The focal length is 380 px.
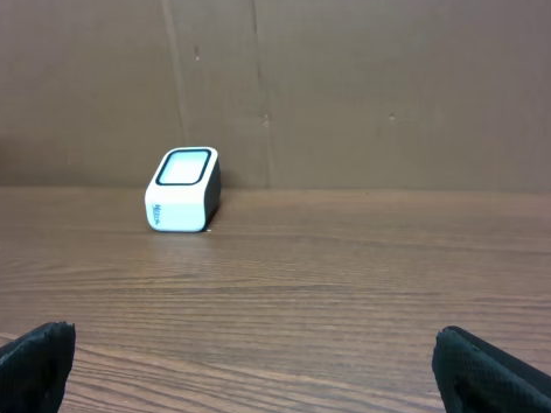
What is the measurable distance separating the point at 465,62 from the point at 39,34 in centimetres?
67.5

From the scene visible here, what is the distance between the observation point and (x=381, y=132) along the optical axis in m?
0.574

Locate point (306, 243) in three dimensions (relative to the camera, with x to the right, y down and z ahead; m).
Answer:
(0.038, 0.046, 0.483)

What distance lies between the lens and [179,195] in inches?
20.16

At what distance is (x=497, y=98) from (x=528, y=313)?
0.304 metres

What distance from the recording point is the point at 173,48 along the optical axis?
586 millimetres

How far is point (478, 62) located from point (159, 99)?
0.478 m

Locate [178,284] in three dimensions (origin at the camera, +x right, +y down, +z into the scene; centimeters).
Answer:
(-11.1, 8.8, 42.5)

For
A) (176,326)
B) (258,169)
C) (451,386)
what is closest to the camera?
(451,386)

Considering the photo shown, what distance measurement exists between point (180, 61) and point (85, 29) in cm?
17.2

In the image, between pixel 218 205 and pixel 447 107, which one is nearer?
pixel 447 107

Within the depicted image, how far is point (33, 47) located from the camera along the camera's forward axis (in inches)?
25.11

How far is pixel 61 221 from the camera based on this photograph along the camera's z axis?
0.602 meters

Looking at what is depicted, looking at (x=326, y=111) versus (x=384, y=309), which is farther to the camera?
(x=326, y=111)

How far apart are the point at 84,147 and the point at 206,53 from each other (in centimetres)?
31.6

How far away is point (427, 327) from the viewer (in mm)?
343

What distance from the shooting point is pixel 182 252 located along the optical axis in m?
0.484

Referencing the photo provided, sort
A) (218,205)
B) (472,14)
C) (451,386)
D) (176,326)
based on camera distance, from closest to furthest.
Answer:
(451,386)
(176,326)
(472,14)
(218,205)

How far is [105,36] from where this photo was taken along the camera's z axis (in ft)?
1.969

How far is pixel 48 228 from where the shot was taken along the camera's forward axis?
0.578 m

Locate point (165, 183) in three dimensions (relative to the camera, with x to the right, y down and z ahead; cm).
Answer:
(-15.7, -3.2, 53.1)

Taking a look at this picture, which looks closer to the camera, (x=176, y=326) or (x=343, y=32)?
(x=176, y=326)

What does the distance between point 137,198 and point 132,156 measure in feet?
0.290
